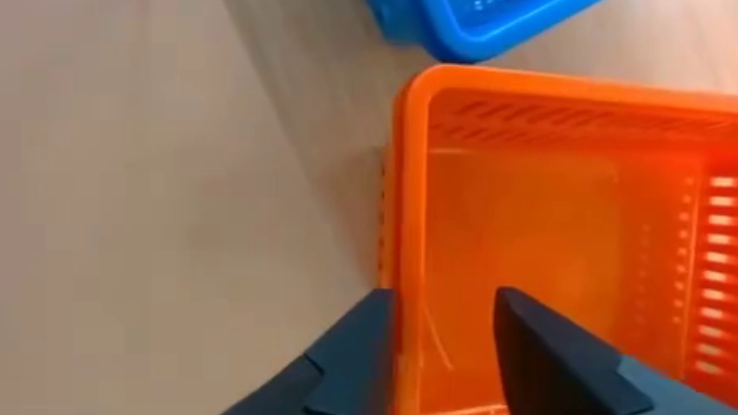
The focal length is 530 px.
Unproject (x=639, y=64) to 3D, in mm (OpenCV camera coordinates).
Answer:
(185, -98, 355)

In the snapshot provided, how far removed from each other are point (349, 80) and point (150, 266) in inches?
5.83

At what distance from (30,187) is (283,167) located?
122mm

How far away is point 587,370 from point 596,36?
1.079 feet

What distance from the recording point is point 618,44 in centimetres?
35.0

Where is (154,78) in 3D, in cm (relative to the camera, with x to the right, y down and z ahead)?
(-10.8, -6.5, 28.2)

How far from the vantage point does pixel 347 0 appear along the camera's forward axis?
11.93 inches

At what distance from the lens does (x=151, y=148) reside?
28.4cm

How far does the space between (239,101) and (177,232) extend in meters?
0.077

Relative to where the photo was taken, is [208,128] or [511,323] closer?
[511,323]

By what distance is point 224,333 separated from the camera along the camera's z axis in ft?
0.984

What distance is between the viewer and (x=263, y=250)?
302 millimetres

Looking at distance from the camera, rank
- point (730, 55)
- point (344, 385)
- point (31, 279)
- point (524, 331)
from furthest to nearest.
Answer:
1. point (730, 55)
2. point (31, 279)
3. point (524, 331)
4. point (344, 385)

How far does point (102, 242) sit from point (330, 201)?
11.9 centimetres

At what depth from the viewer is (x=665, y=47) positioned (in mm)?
361

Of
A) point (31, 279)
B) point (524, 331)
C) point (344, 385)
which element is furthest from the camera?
point (31, 279)

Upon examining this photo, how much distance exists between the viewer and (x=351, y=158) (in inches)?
12.23

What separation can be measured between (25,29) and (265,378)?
0.699 ft

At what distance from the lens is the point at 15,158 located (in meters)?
0.269

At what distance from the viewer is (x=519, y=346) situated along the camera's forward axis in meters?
0.090

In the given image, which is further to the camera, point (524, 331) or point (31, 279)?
point (31, 279)

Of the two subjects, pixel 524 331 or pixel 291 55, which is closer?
pixel 524 331

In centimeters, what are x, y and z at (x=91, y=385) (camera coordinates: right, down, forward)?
(-14.5, 9.3, 28.4)
